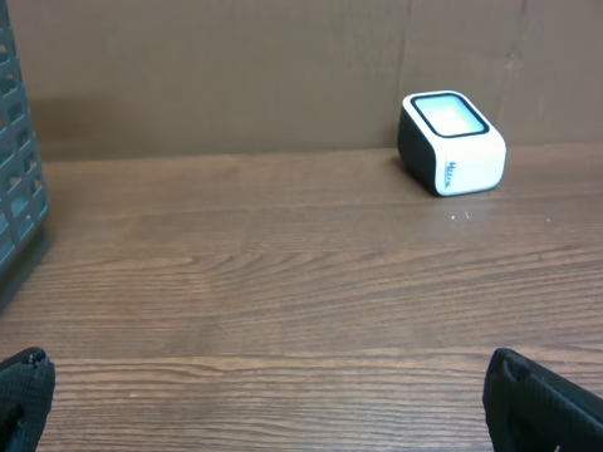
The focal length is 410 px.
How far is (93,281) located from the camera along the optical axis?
0.355 m

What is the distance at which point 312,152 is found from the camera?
601 millimetres

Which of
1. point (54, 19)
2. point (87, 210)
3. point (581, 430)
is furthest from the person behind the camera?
point (54, 19)

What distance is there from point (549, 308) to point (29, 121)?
46.5 centimetres

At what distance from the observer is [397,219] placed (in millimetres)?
446

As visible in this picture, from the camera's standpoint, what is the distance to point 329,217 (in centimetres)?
44.8

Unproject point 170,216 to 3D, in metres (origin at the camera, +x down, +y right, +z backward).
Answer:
(-0.011, -0.149, -0.451)

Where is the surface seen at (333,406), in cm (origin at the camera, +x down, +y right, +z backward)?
(11.4, 2.0, -25.9)

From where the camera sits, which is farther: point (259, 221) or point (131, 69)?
point (131, 69)

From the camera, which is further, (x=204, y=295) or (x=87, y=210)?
(x=87, y=210)

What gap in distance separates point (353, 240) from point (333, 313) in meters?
0.104

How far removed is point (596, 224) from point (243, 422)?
403mm

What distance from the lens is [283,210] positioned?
0.462 meters

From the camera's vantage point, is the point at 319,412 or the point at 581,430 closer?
the point at 581,430

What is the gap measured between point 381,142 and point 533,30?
0.232 meters

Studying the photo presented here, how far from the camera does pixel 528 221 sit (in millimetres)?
441

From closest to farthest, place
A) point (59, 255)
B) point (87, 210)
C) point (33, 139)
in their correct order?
point (33, 139) → point (59, 255) → point (87, 210)

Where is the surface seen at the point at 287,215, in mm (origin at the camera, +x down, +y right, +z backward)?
(-12, -17, -453)

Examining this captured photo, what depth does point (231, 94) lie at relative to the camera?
57.2 cm

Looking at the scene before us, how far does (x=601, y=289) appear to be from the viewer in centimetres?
35.4

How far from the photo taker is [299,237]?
41.5cm

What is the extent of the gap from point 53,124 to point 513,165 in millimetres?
651

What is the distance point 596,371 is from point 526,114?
43.3cm
